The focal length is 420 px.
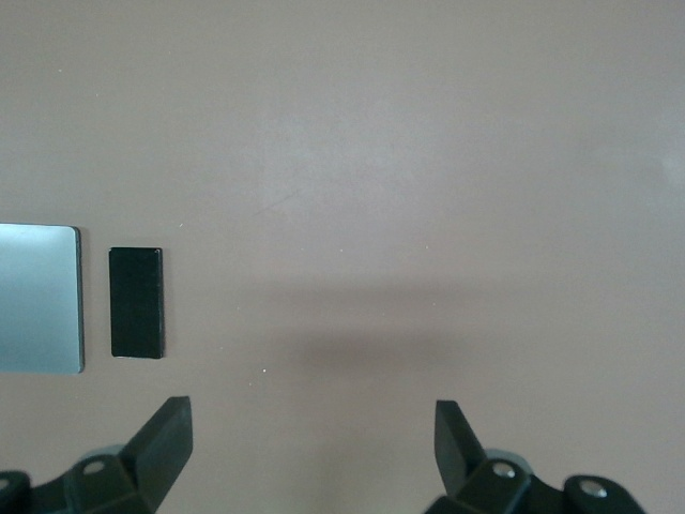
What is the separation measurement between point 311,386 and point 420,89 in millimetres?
434

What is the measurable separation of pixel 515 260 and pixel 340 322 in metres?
0.26

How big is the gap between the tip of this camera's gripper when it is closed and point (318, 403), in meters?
0.46

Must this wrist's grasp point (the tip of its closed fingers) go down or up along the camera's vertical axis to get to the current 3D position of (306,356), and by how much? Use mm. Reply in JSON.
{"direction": "down", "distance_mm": 78}

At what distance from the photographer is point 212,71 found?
1.794ft

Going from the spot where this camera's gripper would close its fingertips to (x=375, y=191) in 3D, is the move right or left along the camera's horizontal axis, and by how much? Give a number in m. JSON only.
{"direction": "right", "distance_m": 0.051}

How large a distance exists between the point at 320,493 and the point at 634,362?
48.8 centimetres

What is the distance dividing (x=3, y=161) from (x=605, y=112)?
0.82 m

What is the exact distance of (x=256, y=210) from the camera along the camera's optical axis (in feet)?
1.86

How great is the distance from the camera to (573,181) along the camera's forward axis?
0.56 meters

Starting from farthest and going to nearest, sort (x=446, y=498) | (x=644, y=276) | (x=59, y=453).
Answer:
(x=59, y=453) → (x=644, y=276) → (x=446, y=498)

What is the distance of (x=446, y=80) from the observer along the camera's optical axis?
1.784 feet

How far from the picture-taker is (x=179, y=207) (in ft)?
1.86

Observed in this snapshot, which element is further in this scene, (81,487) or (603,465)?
(603,465)

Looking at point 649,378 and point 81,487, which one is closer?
point 81,487

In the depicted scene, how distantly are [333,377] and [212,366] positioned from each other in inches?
6.84

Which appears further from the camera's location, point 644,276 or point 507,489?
point 644,276

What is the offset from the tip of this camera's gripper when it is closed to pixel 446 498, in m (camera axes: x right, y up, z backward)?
(0.034, 0.006, 0.072)

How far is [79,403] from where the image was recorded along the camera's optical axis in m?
0.60

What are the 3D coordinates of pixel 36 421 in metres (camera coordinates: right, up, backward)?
(-0.453, -0.239, -0.603)

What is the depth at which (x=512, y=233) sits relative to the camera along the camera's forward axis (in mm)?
564

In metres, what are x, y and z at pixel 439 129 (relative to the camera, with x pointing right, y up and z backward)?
(0.125, 0.173, -0.550)

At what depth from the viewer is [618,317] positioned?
1.881 feet

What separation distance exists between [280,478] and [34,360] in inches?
15.46

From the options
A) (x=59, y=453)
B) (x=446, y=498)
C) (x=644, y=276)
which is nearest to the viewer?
(x=446, y=498)

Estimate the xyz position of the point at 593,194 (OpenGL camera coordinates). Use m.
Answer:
(0.336, 0.087, -0.556)

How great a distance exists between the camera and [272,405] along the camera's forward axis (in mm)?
595
